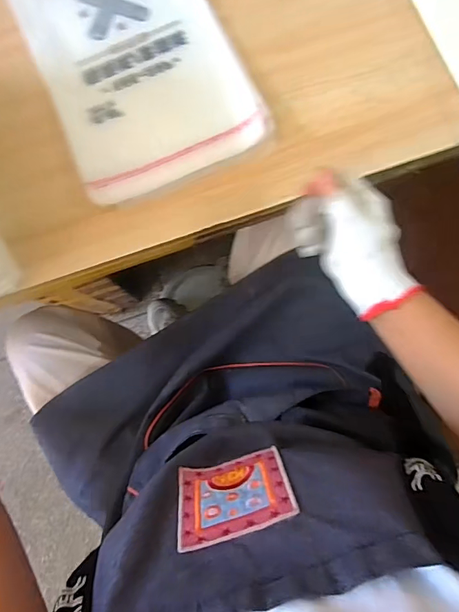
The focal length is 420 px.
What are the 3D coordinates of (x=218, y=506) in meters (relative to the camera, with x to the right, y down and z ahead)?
(-0.009, 0.139, 0.294)

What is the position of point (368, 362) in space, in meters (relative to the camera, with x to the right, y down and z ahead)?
(0.170, 0.070, 0.549)

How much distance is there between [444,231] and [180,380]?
2.220 feet

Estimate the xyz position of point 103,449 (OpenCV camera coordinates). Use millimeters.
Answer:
(-162, 182, 527)

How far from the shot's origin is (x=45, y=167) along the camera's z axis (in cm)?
46.5

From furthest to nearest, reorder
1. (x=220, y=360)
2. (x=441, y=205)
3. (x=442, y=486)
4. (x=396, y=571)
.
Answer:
(x=441, y=205) > (x=220, y=360) > (x=442, y=486) > (x=396, y=571)

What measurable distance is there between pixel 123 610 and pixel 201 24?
0.54 meters

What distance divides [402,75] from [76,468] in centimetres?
61.1

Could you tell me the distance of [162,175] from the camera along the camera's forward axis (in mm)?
462

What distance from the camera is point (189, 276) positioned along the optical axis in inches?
42.22

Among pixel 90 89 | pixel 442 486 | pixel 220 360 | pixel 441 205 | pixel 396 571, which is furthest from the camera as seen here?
pixel 441 205

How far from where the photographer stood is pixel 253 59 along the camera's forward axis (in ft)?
1.58

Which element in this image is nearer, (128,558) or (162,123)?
(128,558)

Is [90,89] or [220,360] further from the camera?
[220,360]

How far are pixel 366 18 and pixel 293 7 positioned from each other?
0.08m

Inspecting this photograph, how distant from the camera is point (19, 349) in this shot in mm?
566

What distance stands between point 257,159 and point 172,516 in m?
0.36

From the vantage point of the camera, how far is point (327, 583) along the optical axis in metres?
0.22

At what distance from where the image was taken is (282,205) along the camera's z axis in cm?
46.9

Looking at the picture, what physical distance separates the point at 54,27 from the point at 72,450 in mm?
511

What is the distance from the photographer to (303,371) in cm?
54.5

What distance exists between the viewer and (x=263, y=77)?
483 mm
